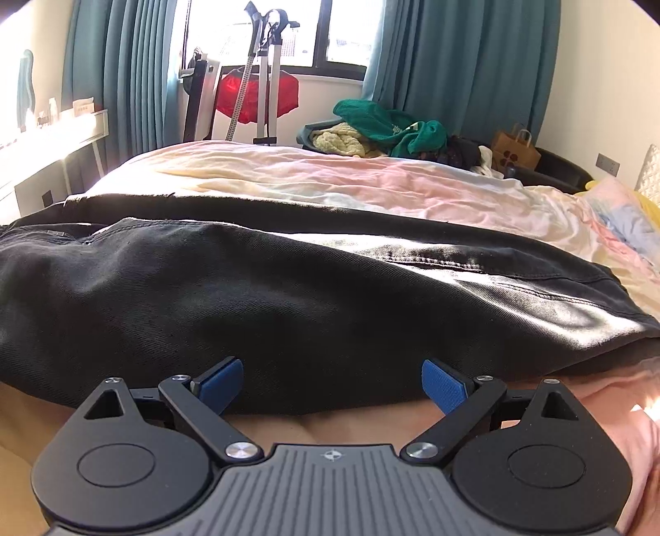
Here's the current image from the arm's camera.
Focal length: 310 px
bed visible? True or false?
True
